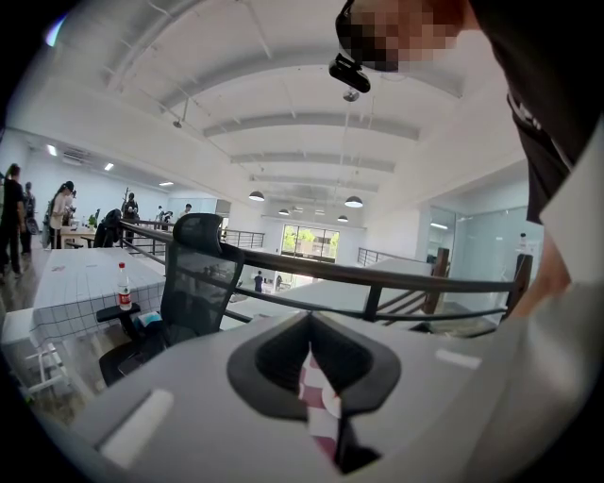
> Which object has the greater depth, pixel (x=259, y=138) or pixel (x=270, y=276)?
pixel (x=270, y=276)
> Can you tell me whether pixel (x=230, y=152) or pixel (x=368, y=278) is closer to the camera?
pixel (x=368, y=278)
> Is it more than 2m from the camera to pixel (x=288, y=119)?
yes
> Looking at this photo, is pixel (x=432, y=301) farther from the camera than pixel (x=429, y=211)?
no
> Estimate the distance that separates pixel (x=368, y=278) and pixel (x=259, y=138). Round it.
4.1m
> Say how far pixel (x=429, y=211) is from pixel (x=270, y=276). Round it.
5.9m
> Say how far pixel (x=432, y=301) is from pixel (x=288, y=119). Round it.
4.5m
